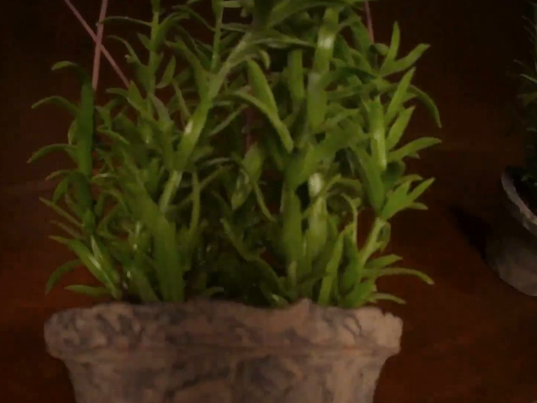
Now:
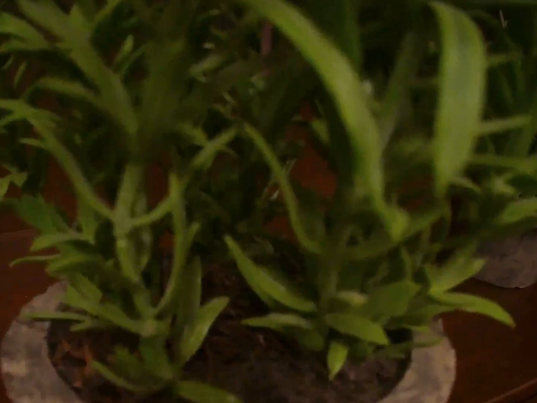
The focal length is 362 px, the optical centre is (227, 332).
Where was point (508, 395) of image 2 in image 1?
out of view
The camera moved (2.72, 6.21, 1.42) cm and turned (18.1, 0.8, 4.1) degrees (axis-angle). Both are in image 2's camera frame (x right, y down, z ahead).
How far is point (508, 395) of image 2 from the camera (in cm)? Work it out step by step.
Same point in image 1: out of view, so can't triangulate
Estimated depth ≈ 14.7 cm
